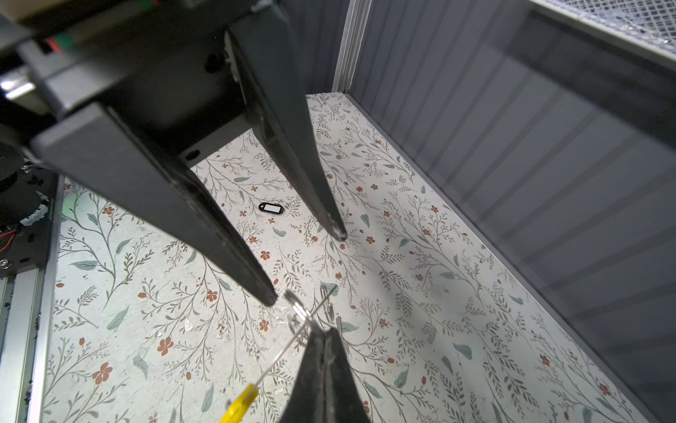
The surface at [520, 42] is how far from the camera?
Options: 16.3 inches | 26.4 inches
16.3 inches
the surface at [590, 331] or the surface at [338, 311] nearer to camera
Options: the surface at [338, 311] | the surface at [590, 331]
the surface at [338, 311]
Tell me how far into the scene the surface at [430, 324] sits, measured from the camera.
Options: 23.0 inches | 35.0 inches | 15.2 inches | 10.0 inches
15.2 inches
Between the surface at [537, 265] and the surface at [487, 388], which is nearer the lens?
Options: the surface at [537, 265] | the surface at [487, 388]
the surface at [487, 388]
